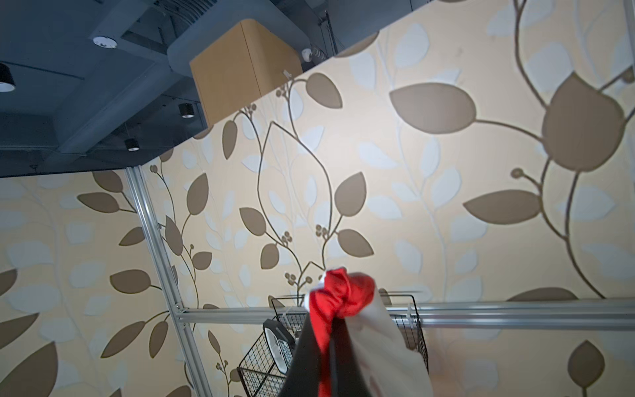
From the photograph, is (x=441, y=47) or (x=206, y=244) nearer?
(x=441, y=47)

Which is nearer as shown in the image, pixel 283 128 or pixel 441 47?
pixel 441 47

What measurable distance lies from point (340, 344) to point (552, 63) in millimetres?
485

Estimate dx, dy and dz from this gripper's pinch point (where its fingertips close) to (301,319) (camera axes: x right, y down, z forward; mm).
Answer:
(-54, 261, 493)

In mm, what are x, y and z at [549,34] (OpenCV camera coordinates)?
(337, -221, 329)

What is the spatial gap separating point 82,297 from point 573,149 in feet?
4.002

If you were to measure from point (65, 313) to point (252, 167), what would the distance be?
676mm

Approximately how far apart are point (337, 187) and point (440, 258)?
9.86 inches

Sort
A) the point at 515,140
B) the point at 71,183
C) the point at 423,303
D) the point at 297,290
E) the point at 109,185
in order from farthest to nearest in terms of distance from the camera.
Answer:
the point at 109,185, the point at 71,183, the point at 297,290, the point at 423,303, the point at 515,140

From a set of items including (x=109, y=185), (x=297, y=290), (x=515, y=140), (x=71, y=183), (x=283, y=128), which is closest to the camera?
(x=515, y=140)

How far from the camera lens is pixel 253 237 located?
0.652 m

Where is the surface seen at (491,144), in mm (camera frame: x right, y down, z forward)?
(288, -78, 379)

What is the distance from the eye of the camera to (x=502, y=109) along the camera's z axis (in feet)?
1.197

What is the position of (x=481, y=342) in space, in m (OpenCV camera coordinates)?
(0.308, 0.271, 0.431)

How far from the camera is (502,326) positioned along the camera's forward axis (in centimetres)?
40.3

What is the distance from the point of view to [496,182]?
0.384 meters

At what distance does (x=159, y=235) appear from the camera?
86.1cm

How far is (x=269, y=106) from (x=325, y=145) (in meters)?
0.177

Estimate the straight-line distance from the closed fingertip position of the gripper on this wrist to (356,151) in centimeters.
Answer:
41.4

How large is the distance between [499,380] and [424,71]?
570mm

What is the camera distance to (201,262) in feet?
2.548

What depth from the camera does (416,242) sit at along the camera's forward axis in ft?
1.499

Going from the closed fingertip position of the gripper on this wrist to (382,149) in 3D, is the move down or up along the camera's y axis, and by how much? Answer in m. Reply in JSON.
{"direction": "up", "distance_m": 0.135}

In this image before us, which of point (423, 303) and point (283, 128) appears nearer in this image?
point (423, 303)

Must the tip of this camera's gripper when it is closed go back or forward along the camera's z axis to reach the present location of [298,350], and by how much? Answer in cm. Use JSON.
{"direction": "back", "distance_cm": 2.4}

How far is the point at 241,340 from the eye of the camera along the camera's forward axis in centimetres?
74.1

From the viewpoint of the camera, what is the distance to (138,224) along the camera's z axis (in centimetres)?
84.0
